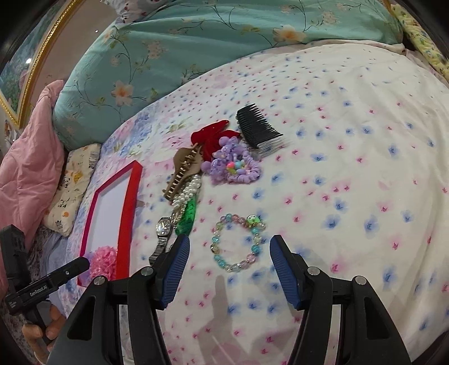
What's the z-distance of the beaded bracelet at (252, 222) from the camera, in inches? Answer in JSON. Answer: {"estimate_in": 6.7}
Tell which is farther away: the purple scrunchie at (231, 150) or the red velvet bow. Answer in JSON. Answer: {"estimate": "red velvet bow"}
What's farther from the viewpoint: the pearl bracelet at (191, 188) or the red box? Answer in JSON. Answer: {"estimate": "red box"}
